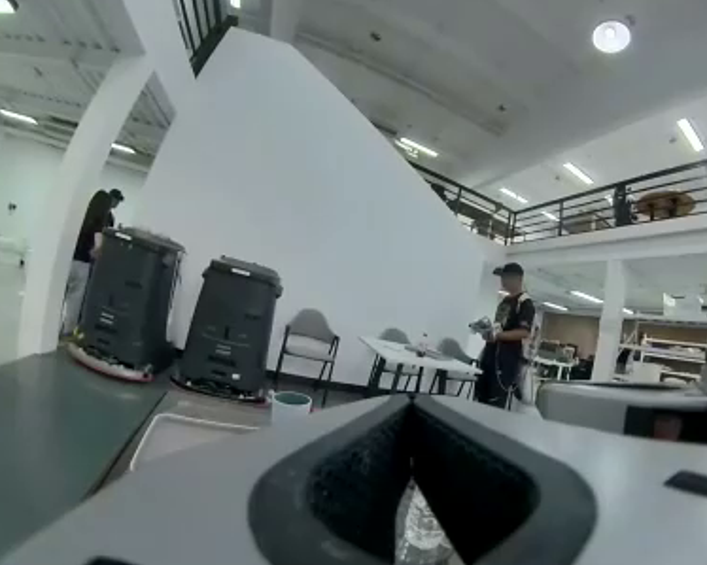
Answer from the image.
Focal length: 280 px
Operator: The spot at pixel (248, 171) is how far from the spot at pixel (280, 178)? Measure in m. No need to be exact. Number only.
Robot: 0.3
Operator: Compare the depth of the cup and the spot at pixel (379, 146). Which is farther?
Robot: spot at pixel (379, 146)
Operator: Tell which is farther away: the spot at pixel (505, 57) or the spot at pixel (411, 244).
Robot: spot at pixel (505, 57)
